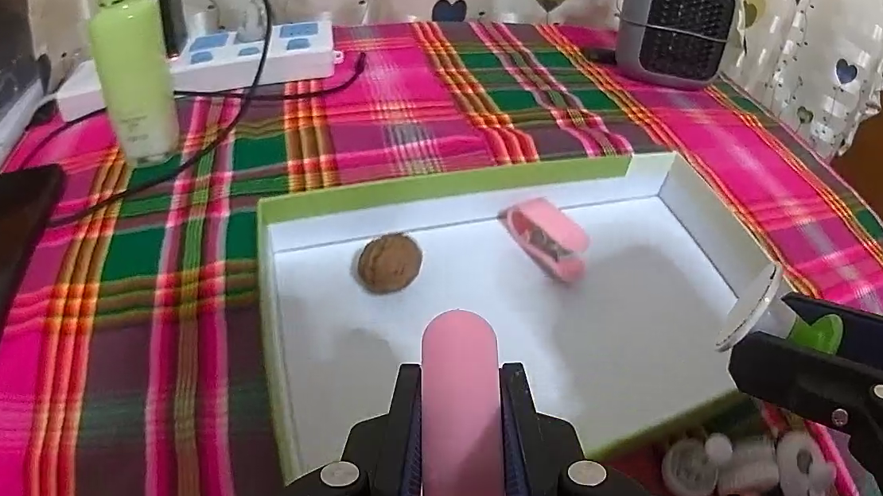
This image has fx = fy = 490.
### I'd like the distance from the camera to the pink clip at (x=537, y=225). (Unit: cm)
Roughly 23.6cm.

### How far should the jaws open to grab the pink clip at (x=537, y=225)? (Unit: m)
The pink clip at (x=537, y=225): about 0.027m.

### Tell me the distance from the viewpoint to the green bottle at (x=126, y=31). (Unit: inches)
Close to 8.4in.

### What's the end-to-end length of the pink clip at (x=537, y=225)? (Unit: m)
Estimated 0.046m.

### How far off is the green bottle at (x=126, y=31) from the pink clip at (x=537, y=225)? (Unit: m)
About 0.257m apart.

